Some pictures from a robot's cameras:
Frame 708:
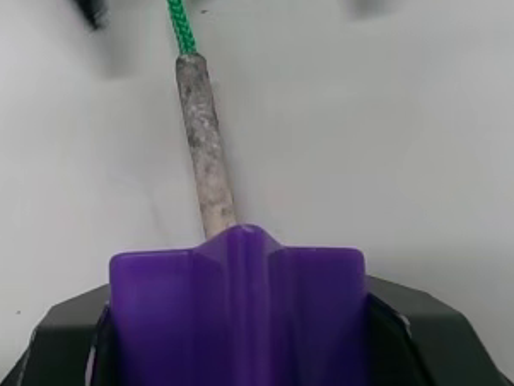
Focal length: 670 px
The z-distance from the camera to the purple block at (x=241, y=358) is 0.074 metres.
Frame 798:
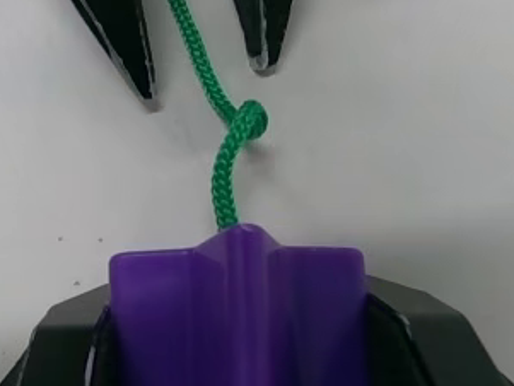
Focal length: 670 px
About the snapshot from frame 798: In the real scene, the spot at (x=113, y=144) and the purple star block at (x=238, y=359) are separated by 0.047 metres, point to point.
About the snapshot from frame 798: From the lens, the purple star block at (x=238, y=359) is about 0.073 metres away.
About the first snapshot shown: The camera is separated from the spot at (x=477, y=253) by 0.108 metres.
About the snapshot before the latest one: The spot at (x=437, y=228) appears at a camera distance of 0.108 metres.
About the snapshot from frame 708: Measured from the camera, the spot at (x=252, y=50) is 0.115 metres away.
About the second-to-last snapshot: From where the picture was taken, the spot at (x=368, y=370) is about 0.081 metres away.
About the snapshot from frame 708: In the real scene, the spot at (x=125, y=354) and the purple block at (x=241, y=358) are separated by 0.015 metres, point to point.
